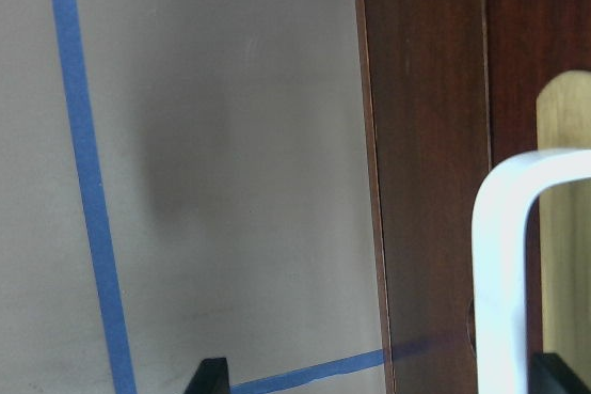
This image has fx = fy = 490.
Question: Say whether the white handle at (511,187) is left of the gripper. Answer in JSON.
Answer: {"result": false}

